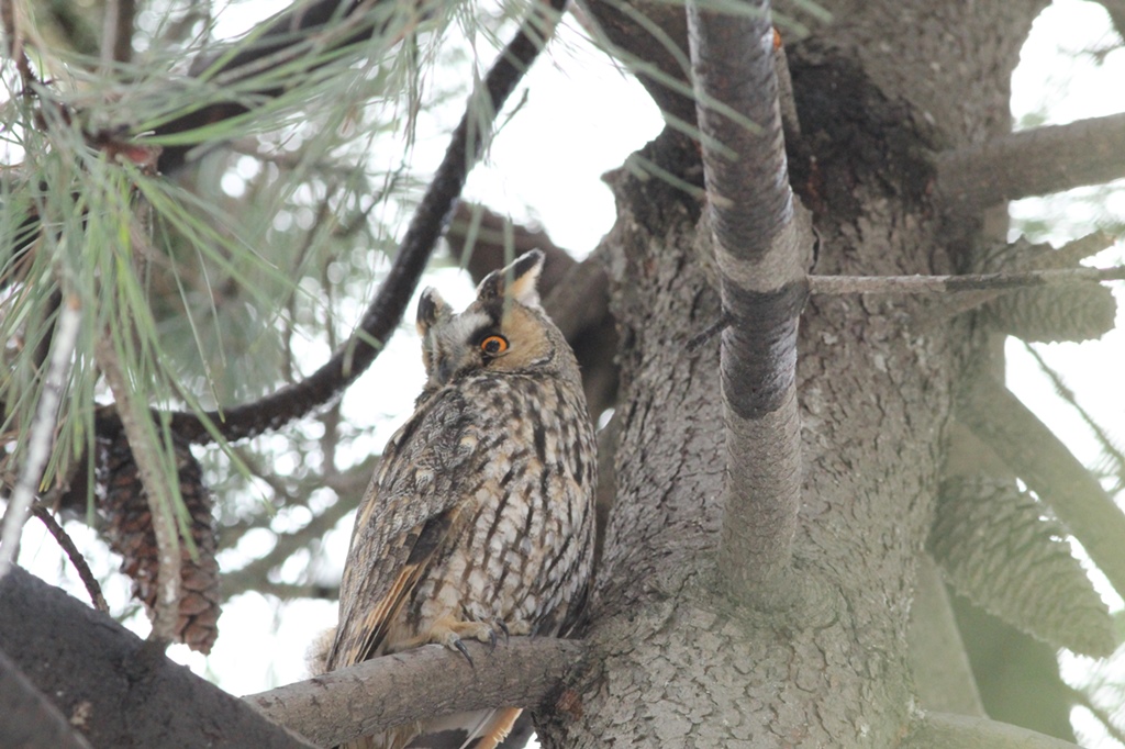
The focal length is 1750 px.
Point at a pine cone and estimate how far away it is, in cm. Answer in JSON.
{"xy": [143, 536], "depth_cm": 106.6}
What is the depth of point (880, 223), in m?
1.135
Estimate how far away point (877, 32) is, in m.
1.197
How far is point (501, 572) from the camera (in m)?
1.075
